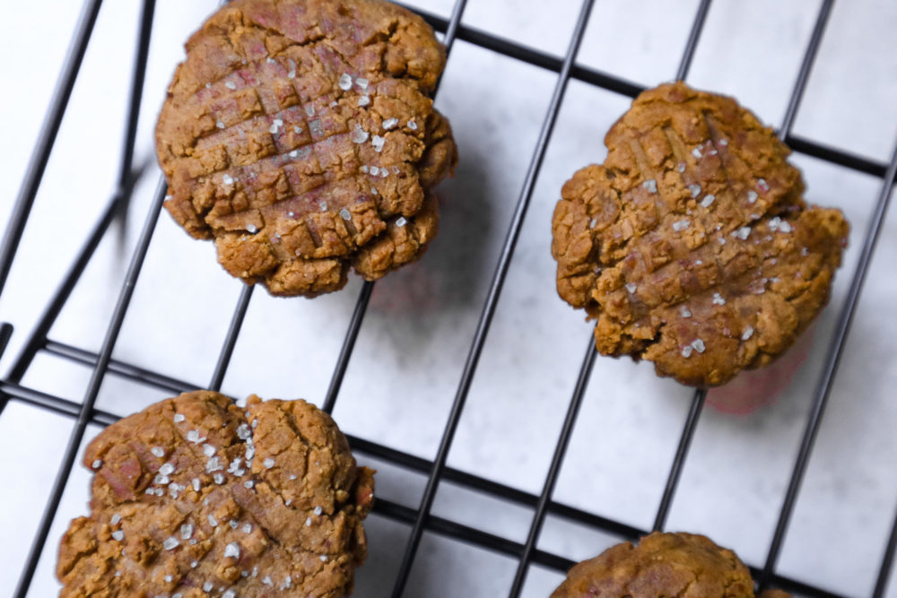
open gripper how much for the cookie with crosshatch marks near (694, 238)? Around 0.056m.
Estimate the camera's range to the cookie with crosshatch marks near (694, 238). Around 0.221m.
